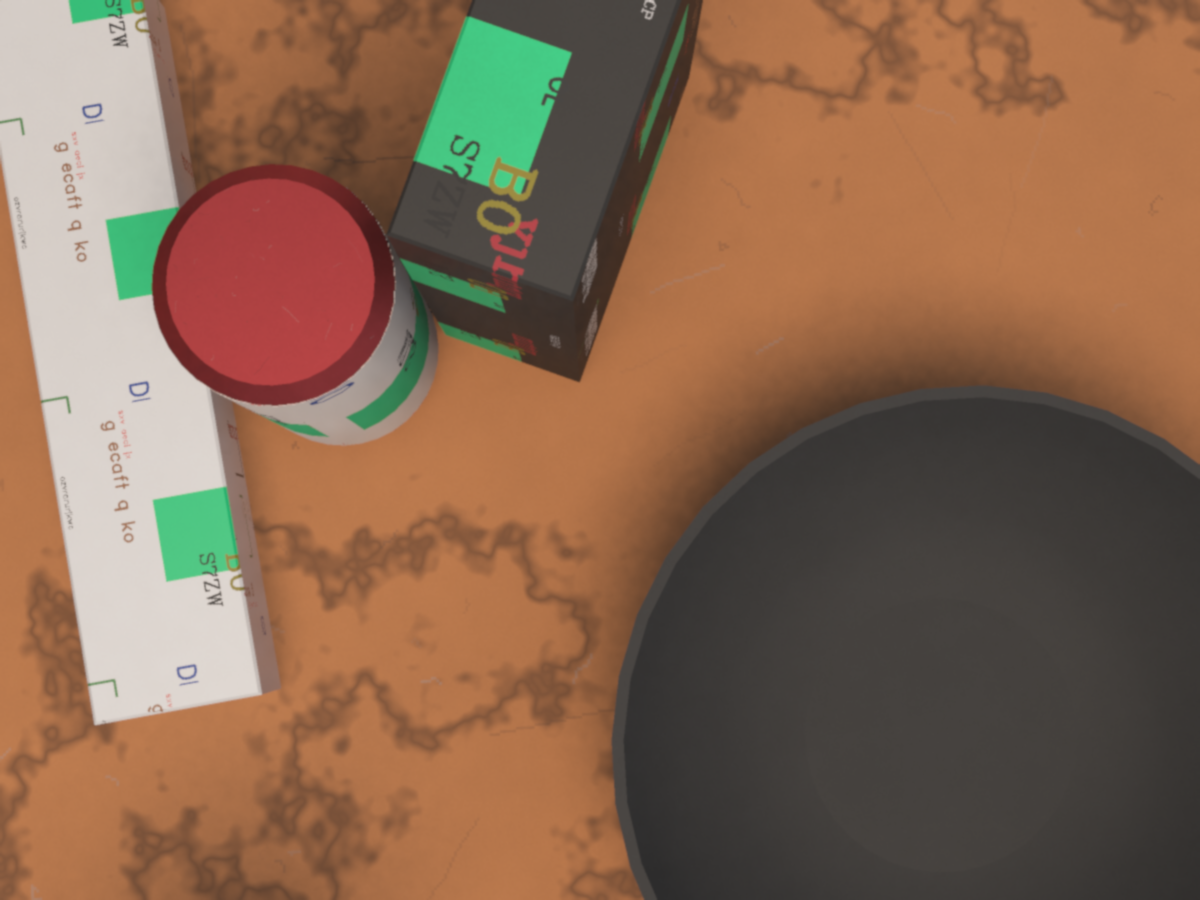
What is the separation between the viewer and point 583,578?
58.2cm

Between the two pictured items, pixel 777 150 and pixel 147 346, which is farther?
pixel 777 150

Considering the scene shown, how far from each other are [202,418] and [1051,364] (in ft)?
0.767

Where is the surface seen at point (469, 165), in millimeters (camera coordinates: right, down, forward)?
(-26, -57, 420)

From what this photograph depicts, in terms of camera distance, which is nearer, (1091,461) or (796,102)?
(1091,461)

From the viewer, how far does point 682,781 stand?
1.805ft

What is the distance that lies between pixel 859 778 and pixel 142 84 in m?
0.269

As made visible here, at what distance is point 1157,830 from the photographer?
56.2 cm

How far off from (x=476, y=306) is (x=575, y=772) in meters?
0.153

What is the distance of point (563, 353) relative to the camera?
1.717 feet

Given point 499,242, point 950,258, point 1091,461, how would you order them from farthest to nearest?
point 950,258, point 1091,461, point 499,242

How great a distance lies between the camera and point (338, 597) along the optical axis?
22.89 inches

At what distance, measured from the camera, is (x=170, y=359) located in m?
0.551

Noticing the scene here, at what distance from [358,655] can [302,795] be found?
1.63 inches

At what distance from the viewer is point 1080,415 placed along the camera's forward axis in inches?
20.67

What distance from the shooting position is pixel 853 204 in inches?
23.18

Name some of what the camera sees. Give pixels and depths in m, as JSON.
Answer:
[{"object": "box", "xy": [541, 169], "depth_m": 0.420}]

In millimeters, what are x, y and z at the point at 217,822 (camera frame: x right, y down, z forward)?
(-105, 103, 577)
